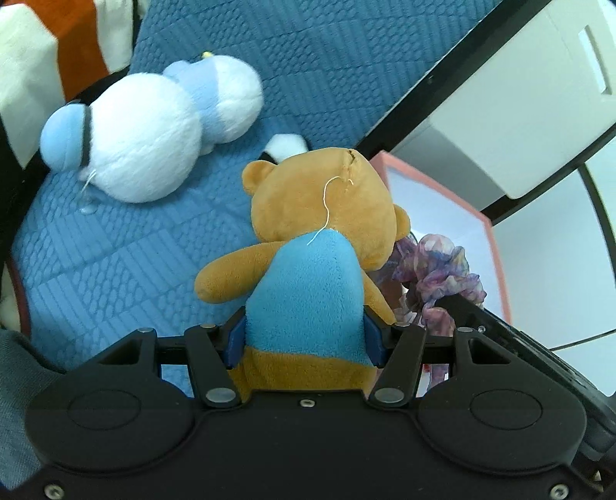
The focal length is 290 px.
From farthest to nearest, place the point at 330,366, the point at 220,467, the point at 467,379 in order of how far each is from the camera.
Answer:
the point at 330,366, the point at 467,379, the point at 220,467

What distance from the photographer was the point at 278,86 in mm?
350

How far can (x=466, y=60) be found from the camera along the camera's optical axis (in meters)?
0.253

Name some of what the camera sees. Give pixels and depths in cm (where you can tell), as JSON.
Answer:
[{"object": "teddy bear", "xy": [308, 269]}, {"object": "blue cushion", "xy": [116, 246], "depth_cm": 25.7}]

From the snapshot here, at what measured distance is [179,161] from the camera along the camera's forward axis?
262 millimetres

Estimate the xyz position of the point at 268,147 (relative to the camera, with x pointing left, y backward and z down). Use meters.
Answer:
(0.052, -0.377, -0.134)

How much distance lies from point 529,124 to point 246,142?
1.434 ft

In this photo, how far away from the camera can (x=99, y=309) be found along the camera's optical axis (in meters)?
0.225

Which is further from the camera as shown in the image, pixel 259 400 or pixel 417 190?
pixel 417 190

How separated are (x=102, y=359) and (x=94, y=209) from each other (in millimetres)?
266

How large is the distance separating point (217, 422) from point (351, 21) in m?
0.375

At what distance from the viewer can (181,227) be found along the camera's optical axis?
1.005 feet

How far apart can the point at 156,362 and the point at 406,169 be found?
381 mm

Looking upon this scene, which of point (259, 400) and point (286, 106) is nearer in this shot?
point (259, 400)

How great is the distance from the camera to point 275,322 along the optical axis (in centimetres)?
12.2

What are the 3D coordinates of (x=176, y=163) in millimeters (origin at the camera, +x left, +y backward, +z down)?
(129, -259, -81)

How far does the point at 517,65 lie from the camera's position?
0.757ft

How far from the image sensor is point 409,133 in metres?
0.348
